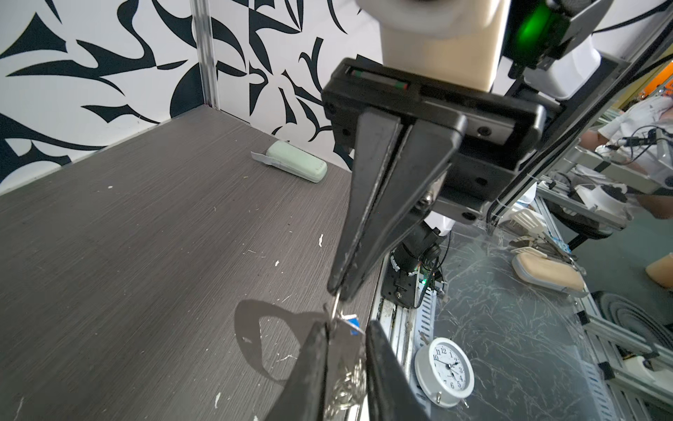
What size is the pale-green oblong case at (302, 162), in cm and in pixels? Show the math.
True span ≈ 17.8 cm
Endpoints: (267, 149), (326, 172)
Span in pixels = √((326 - 267)² + (172 - 149)²) = 63 px
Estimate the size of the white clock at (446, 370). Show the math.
True span ≈ 9.2 cm
Endpoints: (421, 388), (467, 357)
Span in pixels = √((467 - 421)² + (388 - 357)²) = 55 px
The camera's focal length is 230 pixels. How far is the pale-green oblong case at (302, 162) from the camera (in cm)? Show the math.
Distance from the camera = focal length · true span / span in pixels = 230 · 17.8 / 63 = 65.0 cm
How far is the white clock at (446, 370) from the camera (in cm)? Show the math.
Distance from the camera = focal length · true span / span in pixels = 230 · 9.2 / 55 = 38.5 cm
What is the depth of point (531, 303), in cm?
57.4
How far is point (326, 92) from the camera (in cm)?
11.7
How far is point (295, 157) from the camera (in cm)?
66.8
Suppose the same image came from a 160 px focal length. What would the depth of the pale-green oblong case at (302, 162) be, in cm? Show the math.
Distance from the camera = focal length · true span / span in pixels = 160 · 17.8 / 63 = 45.2 cm
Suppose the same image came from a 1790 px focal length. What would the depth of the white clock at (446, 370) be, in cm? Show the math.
Distance from the camera = focal length · true span / span in pixels = 1790 · 9.2 / 55 = 299.4 cm
